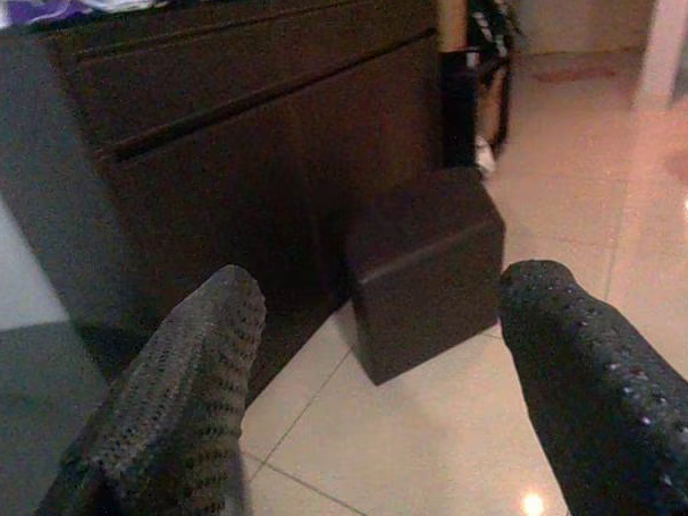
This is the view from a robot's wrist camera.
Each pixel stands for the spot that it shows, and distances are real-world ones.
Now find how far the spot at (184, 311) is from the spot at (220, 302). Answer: Roughly 0.6 cm in a straight line.
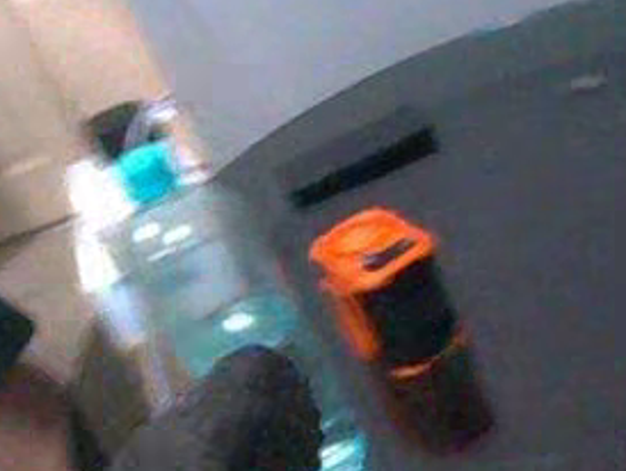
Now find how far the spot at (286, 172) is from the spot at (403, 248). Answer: Roughly 32.9 cm in a straight line.
